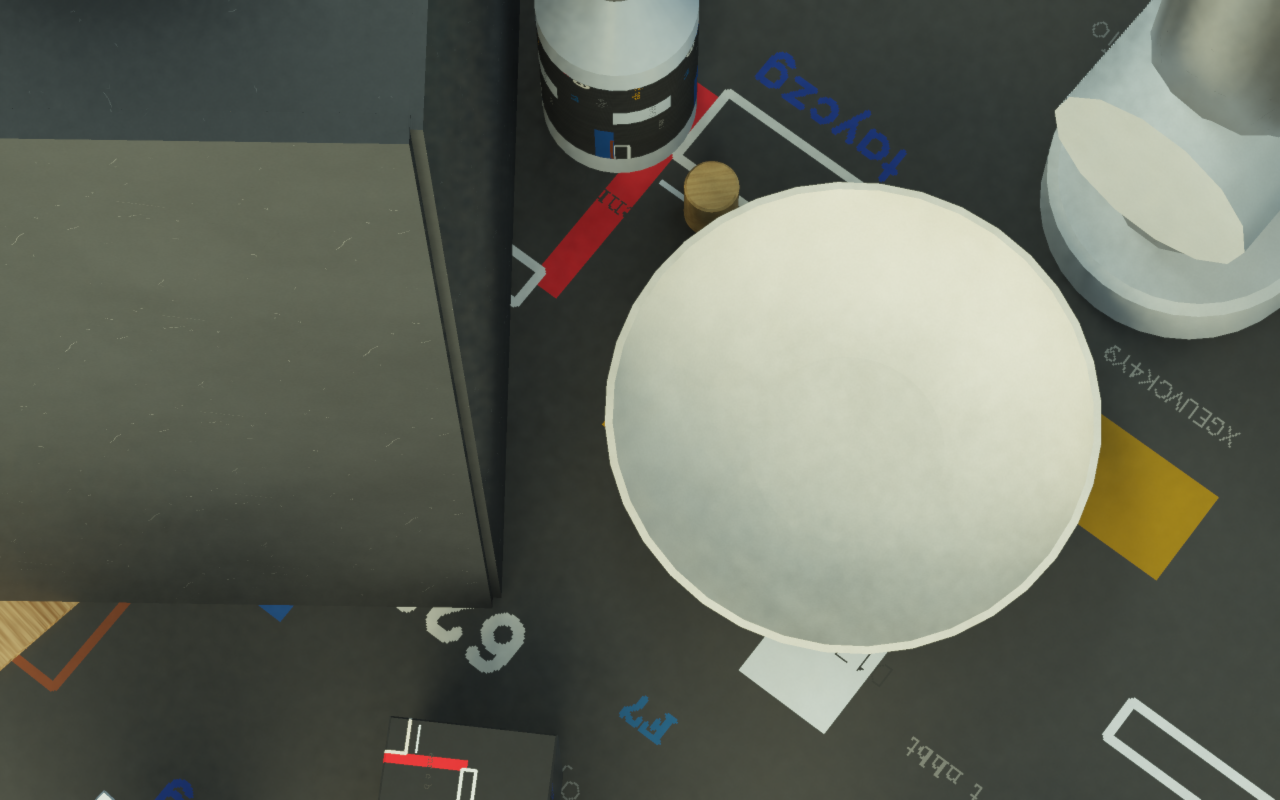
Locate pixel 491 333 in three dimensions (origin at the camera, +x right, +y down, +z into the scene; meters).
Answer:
(-0.055, -0.024, 1.274)

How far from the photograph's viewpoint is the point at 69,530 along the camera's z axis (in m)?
1.28

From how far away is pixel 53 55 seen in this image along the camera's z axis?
930 mm

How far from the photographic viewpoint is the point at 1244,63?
1.21 m

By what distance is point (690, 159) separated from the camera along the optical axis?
143.8 cm

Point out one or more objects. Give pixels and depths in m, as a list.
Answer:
- cylinder (709,193): 1.401 m

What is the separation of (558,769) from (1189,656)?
257mm

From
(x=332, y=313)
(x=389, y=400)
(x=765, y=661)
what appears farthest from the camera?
(x=765, y=661)

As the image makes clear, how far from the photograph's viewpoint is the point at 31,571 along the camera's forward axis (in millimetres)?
1334

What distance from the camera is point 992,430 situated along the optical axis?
4.563 feet

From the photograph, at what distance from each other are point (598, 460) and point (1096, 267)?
215mm

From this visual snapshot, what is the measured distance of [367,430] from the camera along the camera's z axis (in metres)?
1.16

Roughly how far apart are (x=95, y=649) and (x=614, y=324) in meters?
0.25

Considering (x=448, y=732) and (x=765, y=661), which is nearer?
(x=448, y=732)

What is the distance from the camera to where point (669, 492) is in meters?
1.37

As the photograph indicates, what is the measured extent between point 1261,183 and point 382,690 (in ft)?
1.30

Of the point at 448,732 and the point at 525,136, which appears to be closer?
the point at 448,732

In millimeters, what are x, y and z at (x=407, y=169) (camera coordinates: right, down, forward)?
(-63, -63, 938)
